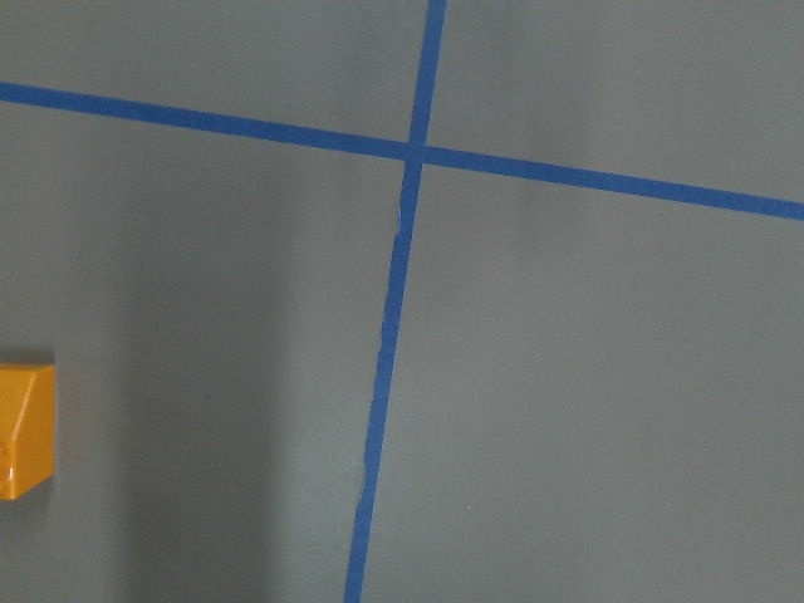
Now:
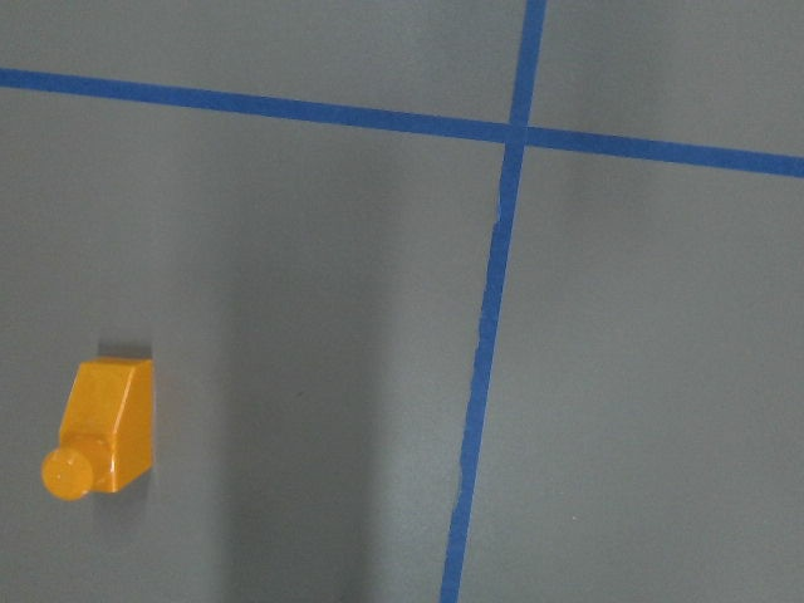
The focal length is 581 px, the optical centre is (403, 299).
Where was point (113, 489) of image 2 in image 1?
[12, 496]
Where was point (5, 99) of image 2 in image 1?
out of view
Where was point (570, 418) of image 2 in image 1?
[465, 415]
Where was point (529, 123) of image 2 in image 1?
[427, 143]
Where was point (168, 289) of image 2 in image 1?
[73, 294]
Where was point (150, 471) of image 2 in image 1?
[51, 478]
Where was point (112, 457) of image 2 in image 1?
[11, 464]
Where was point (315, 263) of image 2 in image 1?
[224, 269]
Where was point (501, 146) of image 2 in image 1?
[401, 163]
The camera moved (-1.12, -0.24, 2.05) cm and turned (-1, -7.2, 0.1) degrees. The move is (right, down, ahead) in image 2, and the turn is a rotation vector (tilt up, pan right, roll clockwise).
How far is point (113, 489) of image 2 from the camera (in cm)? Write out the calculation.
Same point in image 1: (12, 496)
Lens distortion: small
Corrected for the turn = (12, 496) rotated by (1, 7.2, -0.1) degrees = (112, 472)
Disparity in y = 472 - 489 = -17 px
Pixels from centre = 472 - 299 = 173 px
Depth = (focal length · move down - pixels from centre · move ahead) / disparity = (581 · (-0.24) - 173 · 2.05) / (-17) = (-139.44 - 354.65) / (-17) = -494.09 / (-17) = 29.1 cm
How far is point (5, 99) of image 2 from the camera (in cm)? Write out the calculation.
Same point in image 1: out of view, so can't triangulate
Depth by eye ≈ 31.8 cm
